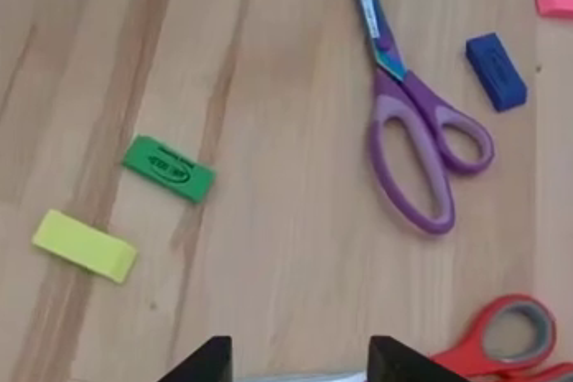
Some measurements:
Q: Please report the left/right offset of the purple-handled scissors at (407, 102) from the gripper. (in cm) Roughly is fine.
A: 8 cm right.
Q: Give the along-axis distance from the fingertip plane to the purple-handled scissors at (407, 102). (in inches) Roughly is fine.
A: 9 in.
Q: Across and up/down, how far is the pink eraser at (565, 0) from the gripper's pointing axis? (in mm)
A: 198 mm right, then 97 mm up.
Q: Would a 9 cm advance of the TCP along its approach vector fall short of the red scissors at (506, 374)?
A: Yep.
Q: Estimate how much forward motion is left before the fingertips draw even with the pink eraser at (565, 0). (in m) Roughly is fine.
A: 0.29 m.
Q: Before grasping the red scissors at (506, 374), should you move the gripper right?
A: Yep.
